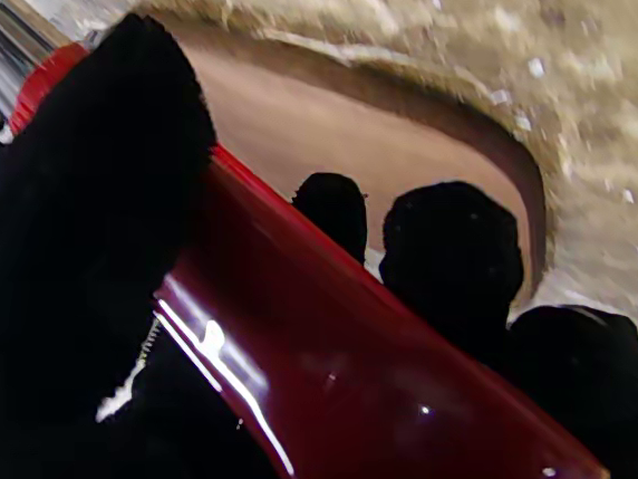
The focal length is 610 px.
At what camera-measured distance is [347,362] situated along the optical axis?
3.54 inches

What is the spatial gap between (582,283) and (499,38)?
0.563 ft

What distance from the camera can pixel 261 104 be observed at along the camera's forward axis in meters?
0.288

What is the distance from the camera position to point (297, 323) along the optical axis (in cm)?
9.3

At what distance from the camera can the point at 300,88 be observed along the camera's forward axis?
0.261m

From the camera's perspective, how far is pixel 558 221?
275 millimetres

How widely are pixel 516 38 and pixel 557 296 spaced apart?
205 mm

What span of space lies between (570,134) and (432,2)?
0.065 metres

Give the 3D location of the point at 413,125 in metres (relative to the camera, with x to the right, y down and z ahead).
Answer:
(0.034, -0.043, 0.238)

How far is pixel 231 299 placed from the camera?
0.095 meters

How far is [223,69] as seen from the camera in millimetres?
279

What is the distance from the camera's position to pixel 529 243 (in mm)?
283

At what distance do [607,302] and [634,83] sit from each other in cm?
17.2

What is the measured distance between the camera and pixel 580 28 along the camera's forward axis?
0.169 meters

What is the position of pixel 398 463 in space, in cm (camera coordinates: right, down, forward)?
(1.0, 3.1, 8.7)

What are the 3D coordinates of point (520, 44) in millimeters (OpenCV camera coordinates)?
(57, -56, 186)
